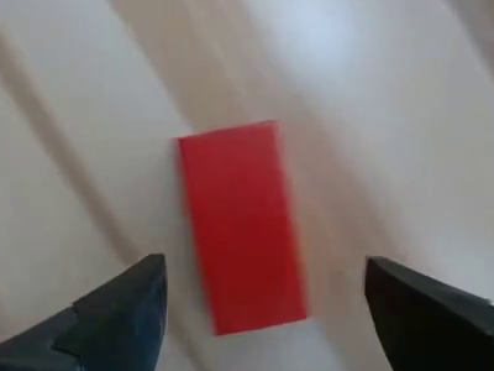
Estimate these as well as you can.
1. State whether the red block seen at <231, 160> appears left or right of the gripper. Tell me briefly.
To reach the red block seen at <231, 160>, the hand has to go left.
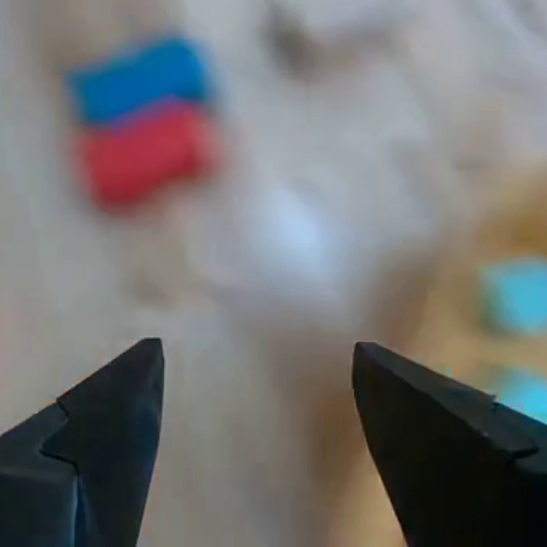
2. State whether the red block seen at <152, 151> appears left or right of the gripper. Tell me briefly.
To reach the red block seen at <152, 151>, the hand has to go left.
